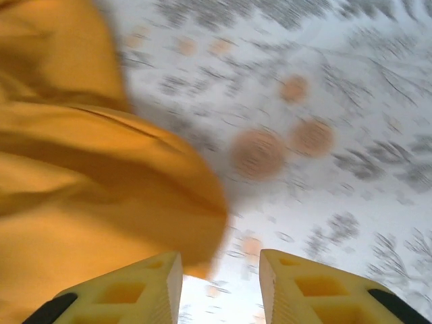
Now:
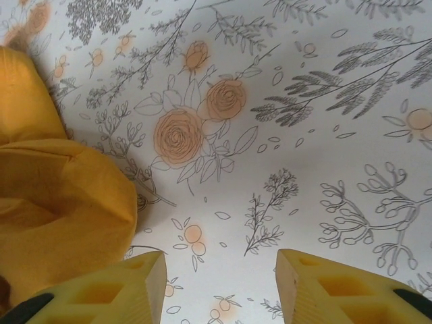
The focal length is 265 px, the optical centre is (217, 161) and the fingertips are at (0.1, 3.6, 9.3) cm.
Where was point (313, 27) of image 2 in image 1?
[404, 109]
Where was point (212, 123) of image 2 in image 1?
[294, 154]
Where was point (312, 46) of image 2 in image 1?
[398, 123]
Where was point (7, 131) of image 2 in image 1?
[61, 85]
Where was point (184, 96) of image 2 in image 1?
[273, 121]
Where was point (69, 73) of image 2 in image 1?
[146, 49]
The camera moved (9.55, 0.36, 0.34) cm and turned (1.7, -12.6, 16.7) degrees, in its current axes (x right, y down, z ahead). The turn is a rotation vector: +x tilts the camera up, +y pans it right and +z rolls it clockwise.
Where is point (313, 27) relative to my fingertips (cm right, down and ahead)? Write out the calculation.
In image 1: (404, 109)
Lens distortion: small
Without the rotation = (404, 109) rotated by (-1.7, 12.6, -16.7) degrees = (477, 37)
Disparity in x = 477 - 313 = 164 px
Pixels from centre = 477 - 217 = 260 px
Depth = (focal length * move right - pixels from centre * move ahead) / disparity = (265 * 9.55 - 260 * 0.34) / 164 = (2530.75 - 88.4) / 164 = 2442.35 / 164 = 14.9 cm
Right of the camera ≈ 5.5 cm
Down from the camera ≈ -7.7 cm
Offset = (right, down, depth) - fingertips = (5.5, -7.7, 14.9) - (0.1, 3.6, 9.3) = (5.4, -11.3, 5.6) cm
Between the fingers? no
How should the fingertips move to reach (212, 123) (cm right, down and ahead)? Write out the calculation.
In image 1: (294, 154)
Lens distortion: small
Without the rotation = (294, 154) rotated by (-1.7, 12.6, -16.7) degrees = (357, 129)
Disparity in x = 357 - 212 = 145 px
Pixels from centre = 357 - 217 = 140 px
Depth = (focal length * move right - pixels from centre * move ahead) / disparity = (265 * 9.55 - 140 * 0.34) / 145 = (2530.75 - 47.6) / 145 = 2483.15 / 145 = 17.1 cm
Right of the camera = (x - centre x) * depth / focal length = (212 - 217) * 17.1 / 265 = -0.3 cm
Down from the camera = (y - centre y) * depth / focal length = (123 - 161) * 17.1 / 265 = -2.5 cm
Offset = (right, down, depth) - fingertips = (-0.3, -2.5, 17.1) - (0.1, 3.6, 9.3) = (-0.4, -6.1, 7.8) cm
Between the fingers? no
